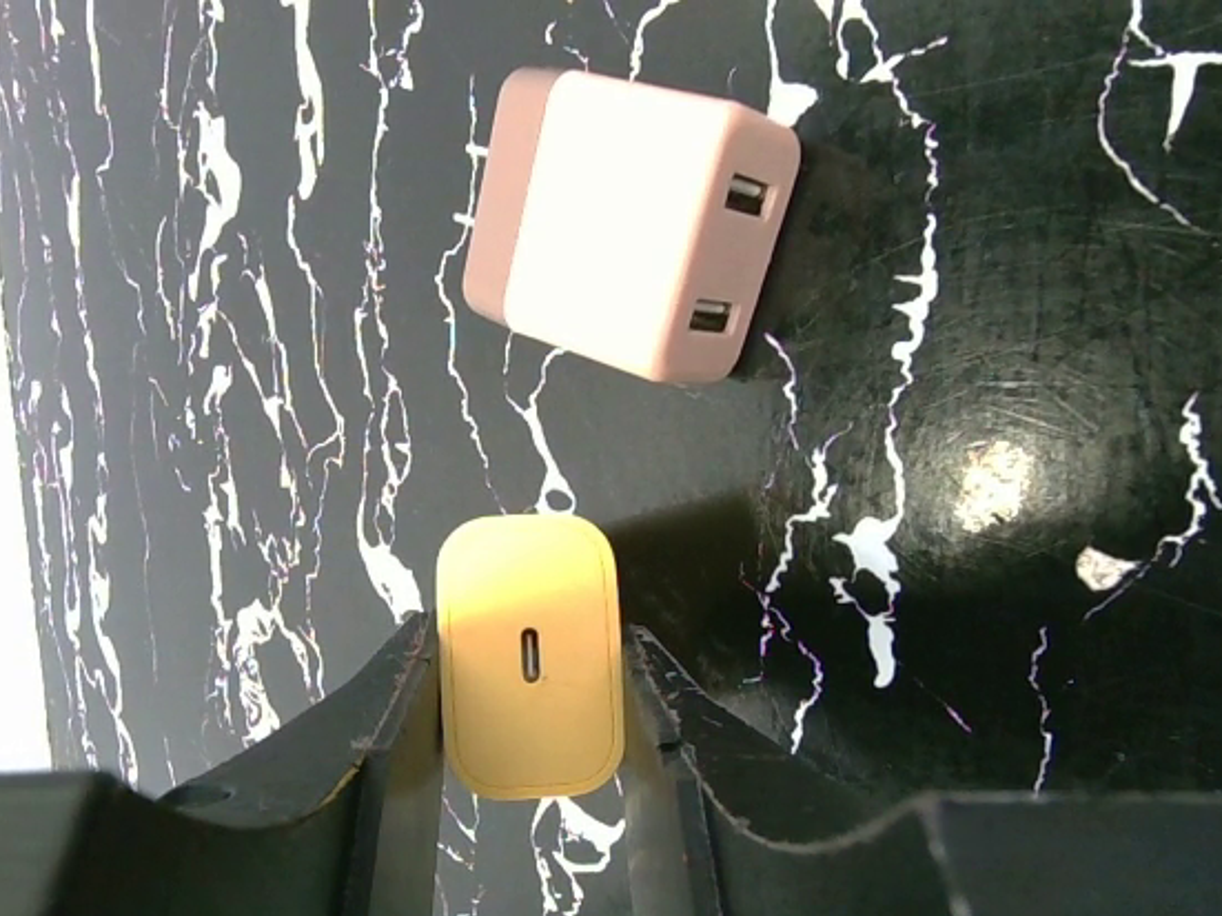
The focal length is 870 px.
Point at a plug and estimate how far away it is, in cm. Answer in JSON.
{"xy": [630, 205], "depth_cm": 12.6}
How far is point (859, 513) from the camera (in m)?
0.134
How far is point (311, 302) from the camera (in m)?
0.233
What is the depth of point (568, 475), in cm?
17.6
